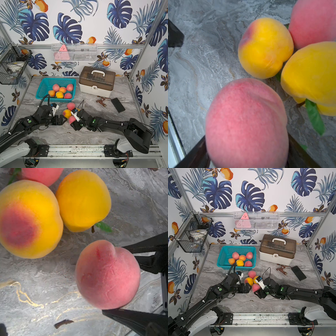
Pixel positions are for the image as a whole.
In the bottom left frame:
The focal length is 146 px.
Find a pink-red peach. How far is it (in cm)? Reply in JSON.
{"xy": [105, 273], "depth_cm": 15.0}
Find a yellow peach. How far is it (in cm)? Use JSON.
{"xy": [26, 219], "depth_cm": 13.7}
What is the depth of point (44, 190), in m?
0.15
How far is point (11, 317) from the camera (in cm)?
18.9
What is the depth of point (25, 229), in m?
0.14
